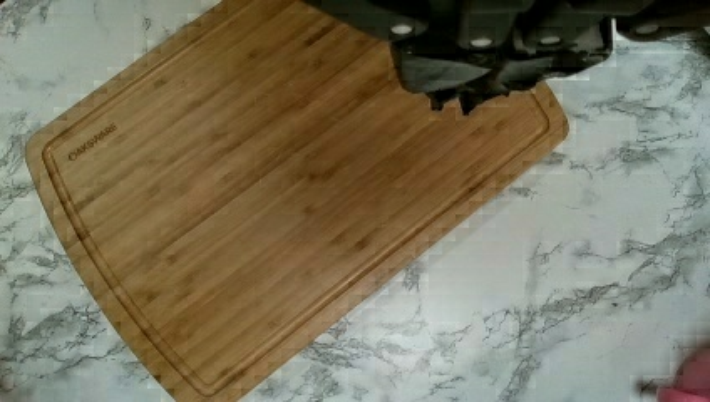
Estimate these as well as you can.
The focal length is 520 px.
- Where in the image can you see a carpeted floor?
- not in frame
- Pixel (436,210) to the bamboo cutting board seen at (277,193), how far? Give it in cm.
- 13.7 cm
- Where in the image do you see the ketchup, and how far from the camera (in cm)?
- not in frame
